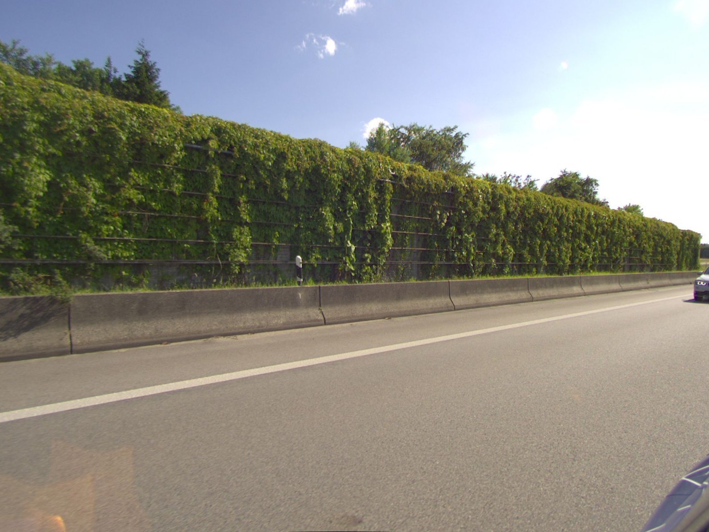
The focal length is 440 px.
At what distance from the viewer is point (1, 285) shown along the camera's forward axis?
25.2 feet

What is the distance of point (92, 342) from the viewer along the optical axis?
6.90m

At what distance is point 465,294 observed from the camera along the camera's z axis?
13993 millimetres

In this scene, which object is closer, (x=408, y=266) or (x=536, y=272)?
(x=408, y=266)

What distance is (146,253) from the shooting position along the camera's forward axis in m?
9.29

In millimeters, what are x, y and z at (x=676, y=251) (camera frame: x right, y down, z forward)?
(25794, -1126, 35951)

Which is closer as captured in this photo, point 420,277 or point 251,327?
point 251,327

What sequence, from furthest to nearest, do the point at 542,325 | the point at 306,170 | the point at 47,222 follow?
the point at 306,170, the point at 542,325, the point at 47,222

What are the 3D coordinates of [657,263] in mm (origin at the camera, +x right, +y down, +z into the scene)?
(22987, -209, 34062)

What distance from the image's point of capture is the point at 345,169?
1234 centimetres

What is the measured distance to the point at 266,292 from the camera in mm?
9216

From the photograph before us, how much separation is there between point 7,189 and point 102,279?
2.25m

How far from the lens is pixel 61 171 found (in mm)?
8128

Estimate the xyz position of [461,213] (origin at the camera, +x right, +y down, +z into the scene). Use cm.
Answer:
(397, -188, 1649)

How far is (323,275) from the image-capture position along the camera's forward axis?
12604 mm

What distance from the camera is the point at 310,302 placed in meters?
9.97

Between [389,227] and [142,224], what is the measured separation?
731 centimetres

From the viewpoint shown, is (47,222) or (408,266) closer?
(47,222)

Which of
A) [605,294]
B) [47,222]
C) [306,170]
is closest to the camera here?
[47,222]

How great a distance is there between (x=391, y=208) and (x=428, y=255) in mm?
2372

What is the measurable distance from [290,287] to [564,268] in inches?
707

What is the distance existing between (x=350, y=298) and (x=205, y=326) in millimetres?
3758

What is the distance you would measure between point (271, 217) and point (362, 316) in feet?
11.1
